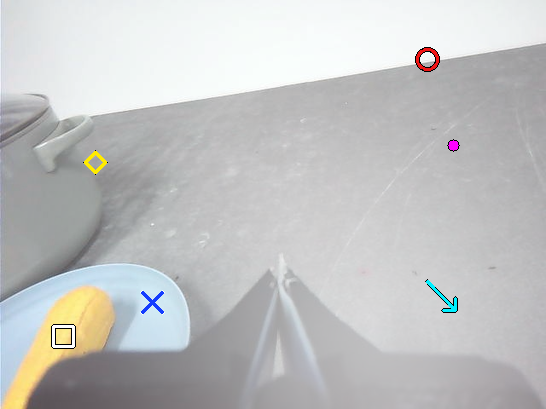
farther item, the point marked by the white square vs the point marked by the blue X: The point marked by the blue X
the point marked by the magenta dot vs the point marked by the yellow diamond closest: The point marked by the magenta dot
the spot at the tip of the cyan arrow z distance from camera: 25.2 cm
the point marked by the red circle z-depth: 69.4 cm
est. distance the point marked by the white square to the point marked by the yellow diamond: 42.0 cm
